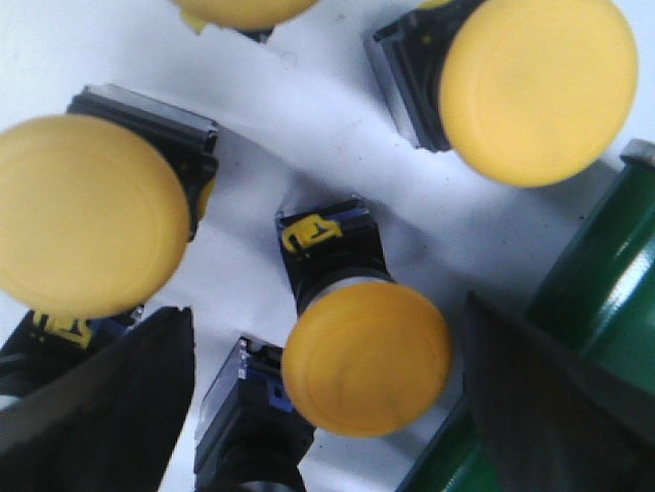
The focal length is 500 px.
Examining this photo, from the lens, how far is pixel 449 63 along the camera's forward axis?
9.3 cm

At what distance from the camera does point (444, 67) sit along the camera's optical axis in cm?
9.5

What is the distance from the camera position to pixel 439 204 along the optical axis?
0.593ft

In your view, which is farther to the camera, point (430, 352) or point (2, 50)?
point (2, 50)

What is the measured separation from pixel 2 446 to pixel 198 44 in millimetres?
122

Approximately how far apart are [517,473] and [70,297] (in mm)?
88

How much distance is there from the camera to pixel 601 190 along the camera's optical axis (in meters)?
0.187

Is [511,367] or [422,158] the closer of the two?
[511,367]

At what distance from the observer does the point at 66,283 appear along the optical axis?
9.2cm

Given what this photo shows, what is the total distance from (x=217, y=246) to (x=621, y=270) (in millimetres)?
121

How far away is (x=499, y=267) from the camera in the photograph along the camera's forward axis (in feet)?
0.631

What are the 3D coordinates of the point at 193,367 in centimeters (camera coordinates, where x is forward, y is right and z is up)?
(11.7, -3.1, -3.4)

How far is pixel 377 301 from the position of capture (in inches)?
4.16

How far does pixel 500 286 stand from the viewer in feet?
0.641

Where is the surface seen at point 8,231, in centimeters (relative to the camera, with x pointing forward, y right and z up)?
(8.8, -5.6, -0.1)

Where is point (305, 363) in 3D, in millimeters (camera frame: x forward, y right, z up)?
(107, -5, -30)

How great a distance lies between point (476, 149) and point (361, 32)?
0.078 m

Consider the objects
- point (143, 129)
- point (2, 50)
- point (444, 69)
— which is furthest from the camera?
point (2, 50)

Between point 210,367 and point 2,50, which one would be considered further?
point 210,367

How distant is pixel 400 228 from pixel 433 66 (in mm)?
71

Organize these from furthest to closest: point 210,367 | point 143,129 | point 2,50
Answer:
point 210,367, point 2,50, point 143,129

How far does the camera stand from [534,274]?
7.69 inches

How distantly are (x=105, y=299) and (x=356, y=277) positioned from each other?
0.054 m
